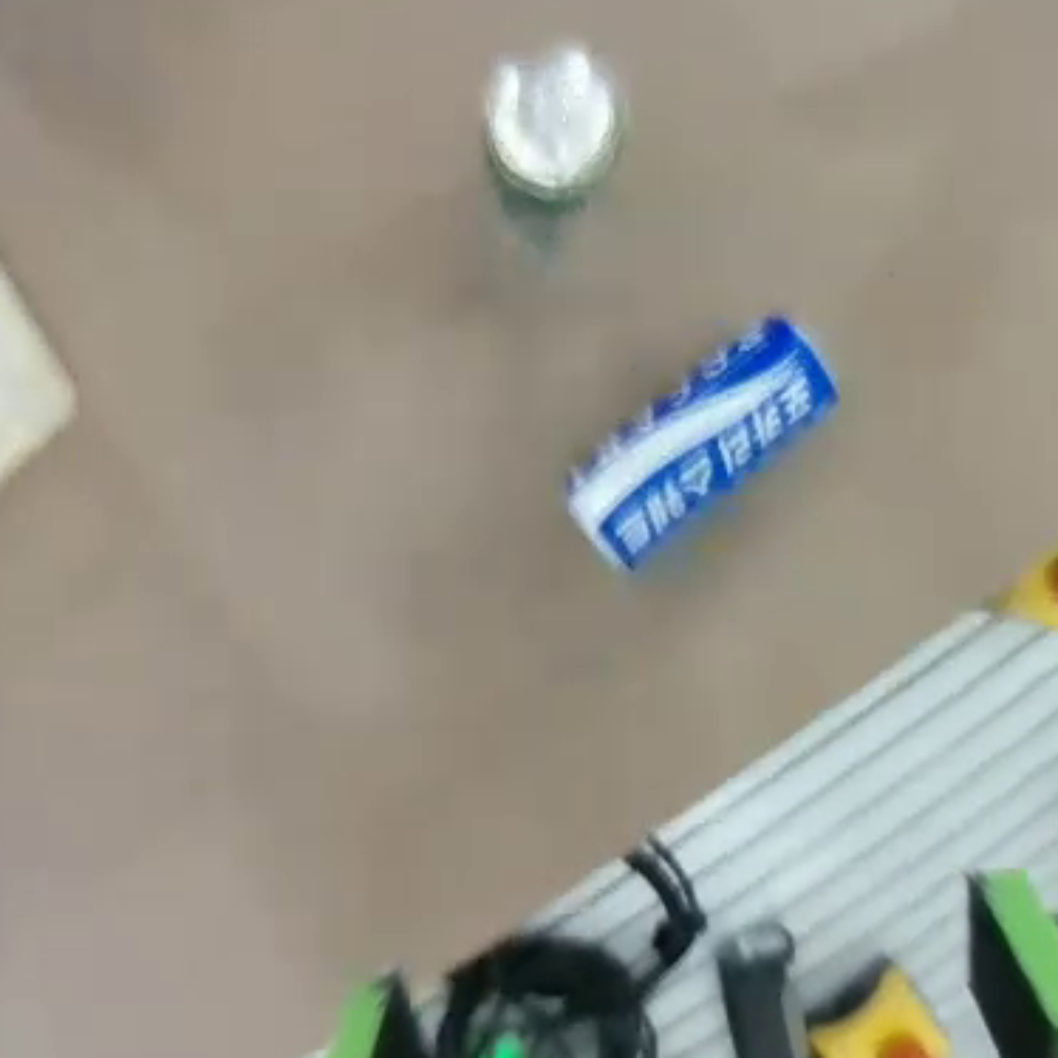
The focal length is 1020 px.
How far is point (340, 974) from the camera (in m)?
0.538
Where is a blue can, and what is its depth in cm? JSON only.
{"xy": [765, 386], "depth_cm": 44.9}
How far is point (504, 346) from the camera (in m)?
0.468
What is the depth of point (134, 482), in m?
0.454
